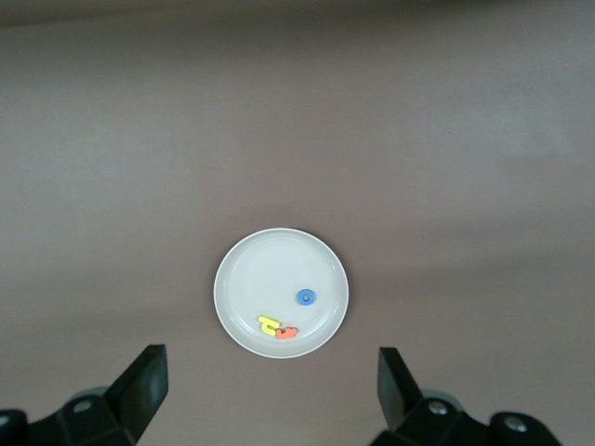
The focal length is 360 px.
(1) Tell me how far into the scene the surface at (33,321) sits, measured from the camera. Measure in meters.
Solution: The surface at (33,321) sits about 0.555 m away.
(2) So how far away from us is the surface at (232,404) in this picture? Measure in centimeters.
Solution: The depth is 57.3 cm.
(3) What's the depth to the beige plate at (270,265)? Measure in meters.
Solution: Its depth is about 0.541 m.
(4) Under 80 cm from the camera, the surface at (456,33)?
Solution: yes
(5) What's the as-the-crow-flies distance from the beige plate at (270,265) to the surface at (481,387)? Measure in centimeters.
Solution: Estimated: 38.9 cm.
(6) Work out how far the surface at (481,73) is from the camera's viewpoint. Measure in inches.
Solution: About 20.2 in.
